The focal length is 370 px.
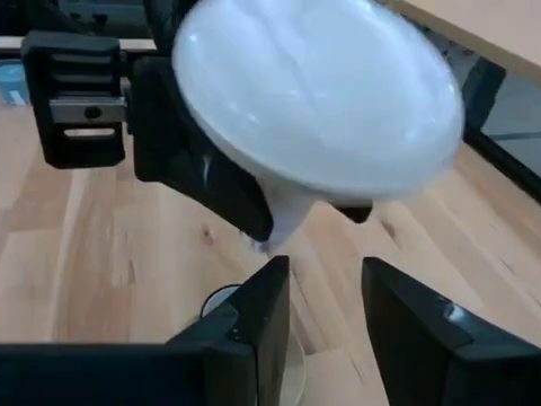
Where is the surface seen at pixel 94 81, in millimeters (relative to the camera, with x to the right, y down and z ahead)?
(-71, -49, 152)

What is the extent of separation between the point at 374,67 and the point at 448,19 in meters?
0.724

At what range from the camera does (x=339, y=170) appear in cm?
9.5

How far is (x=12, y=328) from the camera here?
0.884 ft

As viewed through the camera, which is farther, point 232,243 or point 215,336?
point 232,243

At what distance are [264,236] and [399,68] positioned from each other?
0.069 meters

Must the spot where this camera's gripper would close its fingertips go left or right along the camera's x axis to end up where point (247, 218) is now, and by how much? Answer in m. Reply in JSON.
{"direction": "left", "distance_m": 0.026}

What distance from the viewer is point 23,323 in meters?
0.273

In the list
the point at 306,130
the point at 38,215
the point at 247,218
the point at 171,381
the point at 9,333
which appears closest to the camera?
the point at 171,381

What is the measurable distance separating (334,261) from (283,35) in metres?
0.266

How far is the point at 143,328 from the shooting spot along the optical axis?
277 millimetres

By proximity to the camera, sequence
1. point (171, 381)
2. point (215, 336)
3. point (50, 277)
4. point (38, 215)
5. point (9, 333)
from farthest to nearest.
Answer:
1. point (38, 215)
2. point (50, 277)
3. point (9, 333)
4. point (215, 336)
5. point (171, 381)

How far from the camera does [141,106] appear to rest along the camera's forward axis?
14.6cm

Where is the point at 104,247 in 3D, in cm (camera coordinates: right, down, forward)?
(-14.6, 3.9, 33.3)

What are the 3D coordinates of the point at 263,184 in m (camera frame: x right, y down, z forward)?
(-0.002, -0.006, 0.130)

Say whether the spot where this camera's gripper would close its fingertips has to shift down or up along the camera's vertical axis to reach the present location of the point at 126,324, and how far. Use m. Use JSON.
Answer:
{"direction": "down", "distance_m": 0.070}

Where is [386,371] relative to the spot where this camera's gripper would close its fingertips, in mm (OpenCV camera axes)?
(10, 20, -24)

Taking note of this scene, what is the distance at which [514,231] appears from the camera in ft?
1.301

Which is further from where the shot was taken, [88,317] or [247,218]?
[88,317]

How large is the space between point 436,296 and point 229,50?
0.082 meters

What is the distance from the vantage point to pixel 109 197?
1.257ft

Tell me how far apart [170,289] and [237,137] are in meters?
0.237

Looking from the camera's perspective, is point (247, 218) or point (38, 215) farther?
point (38, 215)

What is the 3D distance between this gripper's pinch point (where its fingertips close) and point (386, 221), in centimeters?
30.3

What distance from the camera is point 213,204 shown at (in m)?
0.149

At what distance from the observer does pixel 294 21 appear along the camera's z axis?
106mm

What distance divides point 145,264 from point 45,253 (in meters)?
0.085
